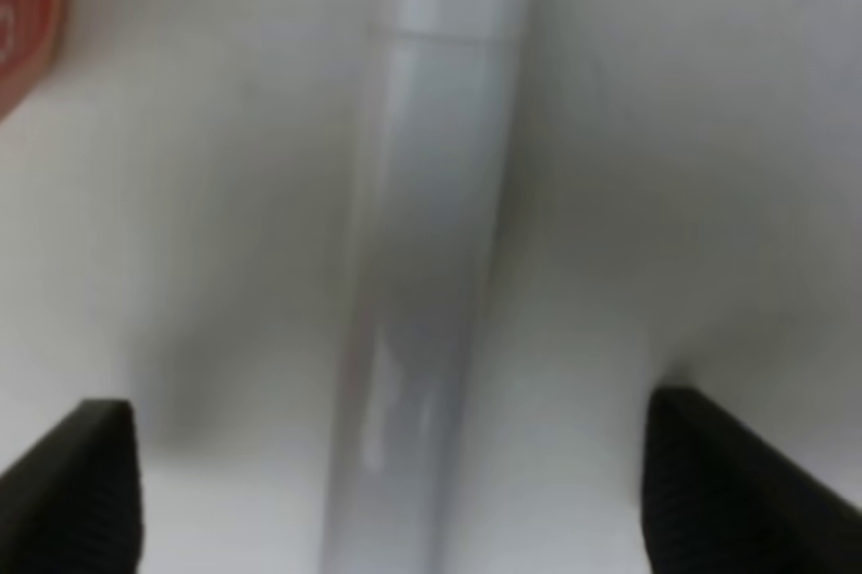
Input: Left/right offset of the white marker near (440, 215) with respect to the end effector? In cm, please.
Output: 0.6 centimetres to the right
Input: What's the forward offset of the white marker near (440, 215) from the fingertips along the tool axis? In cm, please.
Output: 1.2 centimetres
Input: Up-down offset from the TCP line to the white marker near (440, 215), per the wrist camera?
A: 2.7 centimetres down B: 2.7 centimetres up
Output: B
